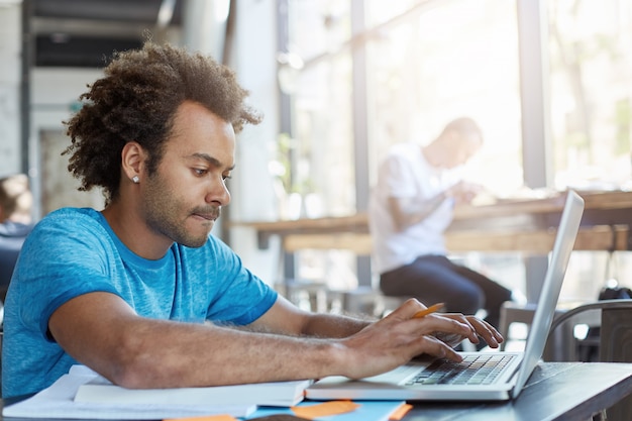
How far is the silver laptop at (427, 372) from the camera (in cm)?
100.8
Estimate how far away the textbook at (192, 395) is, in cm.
97.3
